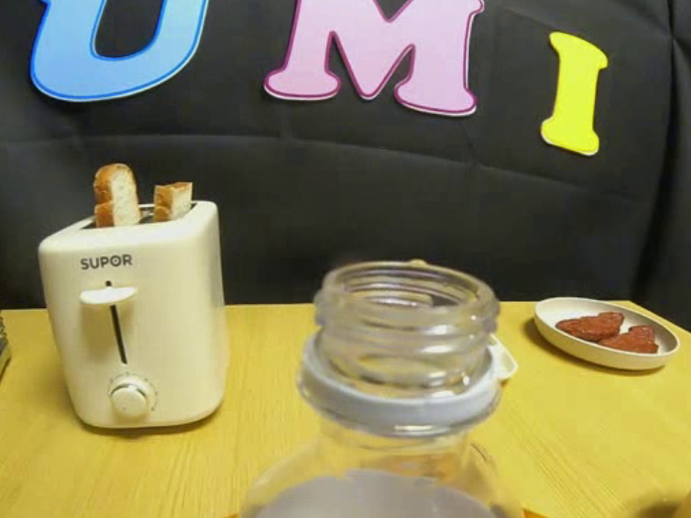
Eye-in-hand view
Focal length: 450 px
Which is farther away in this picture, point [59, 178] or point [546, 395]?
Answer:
Point [59, 178].
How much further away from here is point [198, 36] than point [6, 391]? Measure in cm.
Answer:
25.7 centimeters.
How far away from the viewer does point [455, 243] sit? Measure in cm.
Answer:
76.5 centimeters.
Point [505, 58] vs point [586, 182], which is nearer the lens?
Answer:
Point [505, 58].
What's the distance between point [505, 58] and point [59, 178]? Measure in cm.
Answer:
76.5 centimeters.
